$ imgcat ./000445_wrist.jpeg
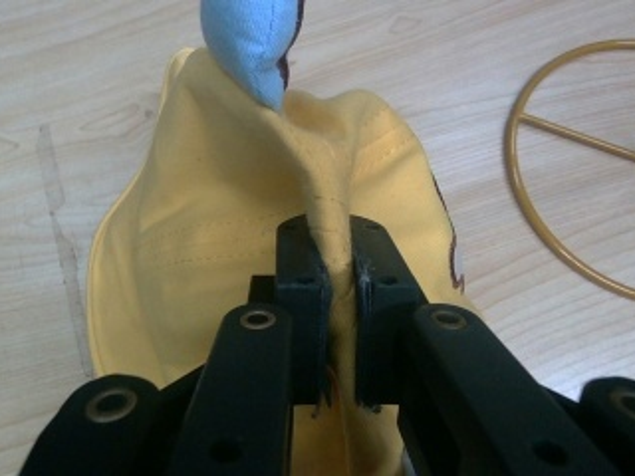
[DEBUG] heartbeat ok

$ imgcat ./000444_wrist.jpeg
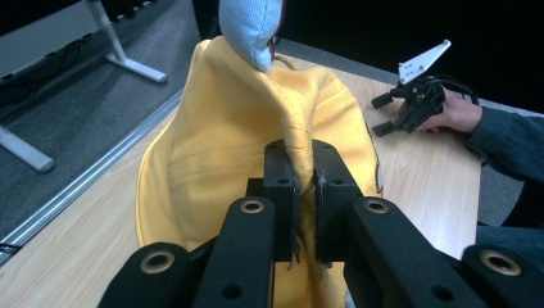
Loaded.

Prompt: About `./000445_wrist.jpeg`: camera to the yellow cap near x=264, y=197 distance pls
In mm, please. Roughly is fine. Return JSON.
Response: {"value_mm": 130}

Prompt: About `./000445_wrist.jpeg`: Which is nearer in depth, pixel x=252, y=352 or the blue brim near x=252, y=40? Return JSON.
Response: {"value": "pixel x=252, y=352"}

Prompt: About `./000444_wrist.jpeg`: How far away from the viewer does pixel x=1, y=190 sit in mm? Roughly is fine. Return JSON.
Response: {"value_mm": 1169}

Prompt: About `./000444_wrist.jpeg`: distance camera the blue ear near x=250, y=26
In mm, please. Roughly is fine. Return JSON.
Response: {"value_mm": 93}

